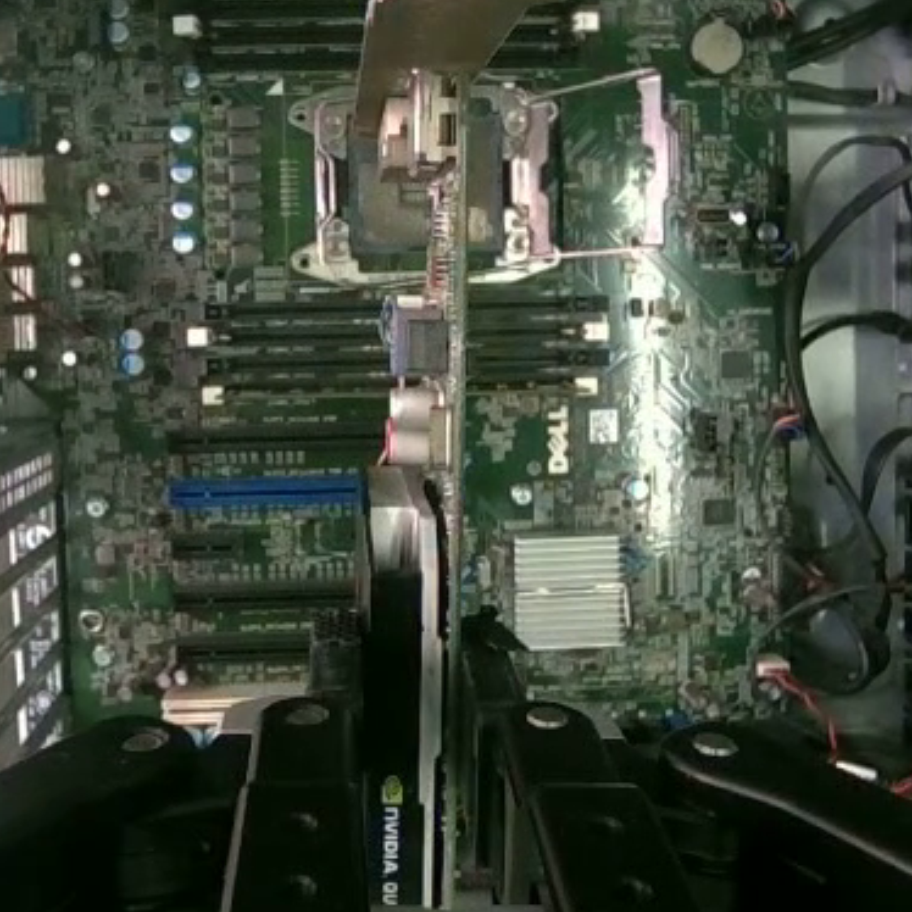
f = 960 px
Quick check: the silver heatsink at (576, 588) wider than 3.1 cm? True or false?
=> True
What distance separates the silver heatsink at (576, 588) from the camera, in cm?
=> Close to 37 cm.
